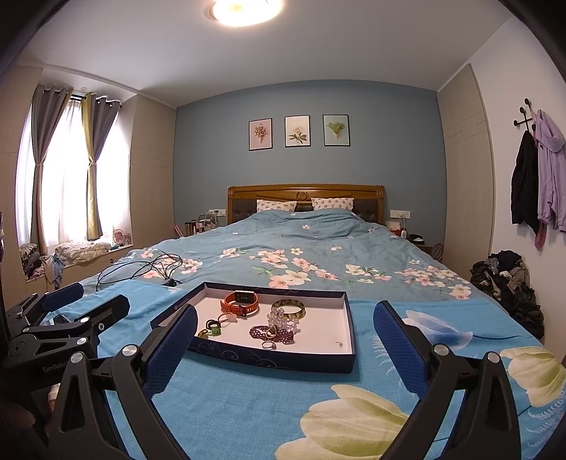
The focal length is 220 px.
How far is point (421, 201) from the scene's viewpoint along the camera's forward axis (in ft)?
6.92

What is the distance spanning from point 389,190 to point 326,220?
2.986 ft

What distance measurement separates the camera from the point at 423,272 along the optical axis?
78.4 cm

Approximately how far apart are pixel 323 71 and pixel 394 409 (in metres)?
2.76

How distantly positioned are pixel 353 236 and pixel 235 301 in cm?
134.7

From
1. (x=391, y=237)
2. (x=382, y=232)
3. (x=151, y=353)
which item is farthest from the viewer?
(x=382, y=232)

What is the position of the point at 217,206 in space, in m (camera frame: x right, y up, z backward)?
(-0.858, 0.498, -2.657)

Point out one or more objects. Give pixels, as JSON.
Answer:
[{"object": "orange smartwatch", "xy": [241, 303]}, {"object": "gold bangle", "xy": [288, 307]}, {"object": "purple bead bracelet", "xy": [271, 333]}]

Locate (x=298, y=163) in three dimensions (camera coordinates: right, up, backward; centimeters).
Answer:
(15.5, 92.1, -233.9)

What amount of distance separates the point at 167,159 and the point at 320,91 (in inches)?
86.20

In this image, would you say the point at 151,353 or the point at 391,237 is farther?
the point at 391,237

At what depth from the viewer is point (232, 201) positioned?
2.52 meters

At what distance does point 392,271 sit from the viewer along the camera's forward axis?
85.7cm

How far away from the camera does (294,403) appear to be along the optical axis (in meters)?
0.19

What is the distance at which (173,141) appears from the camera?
8.466 ft

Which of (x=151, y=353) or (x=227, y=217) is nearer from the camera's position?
(x=151, y=353)

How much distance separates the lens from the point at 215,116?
2.41 meters

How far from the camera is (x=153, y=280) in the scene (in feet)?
2.50
